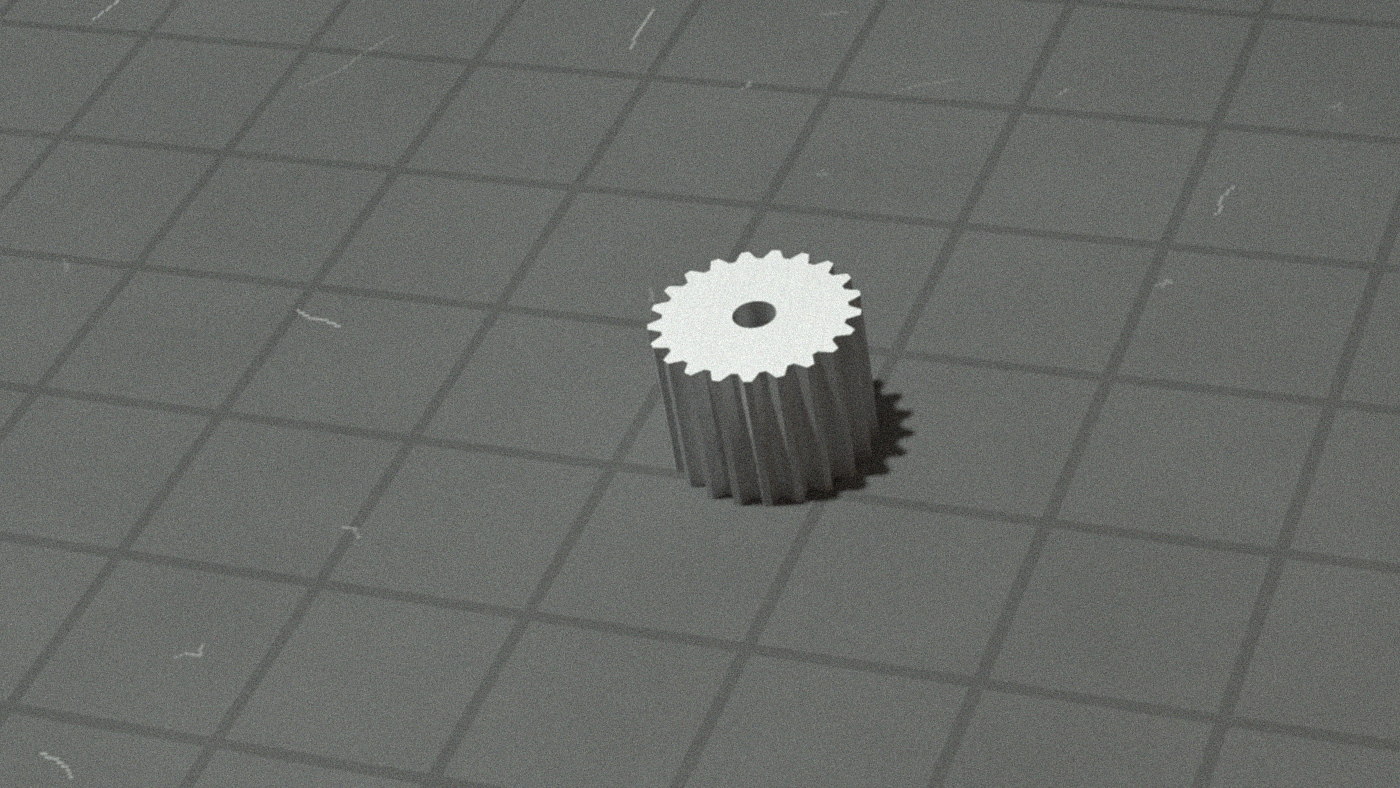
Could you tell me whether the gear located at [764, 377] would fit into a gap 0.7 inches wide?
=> no
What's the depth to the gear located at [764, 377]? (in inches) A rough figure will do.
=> About 17 inches.
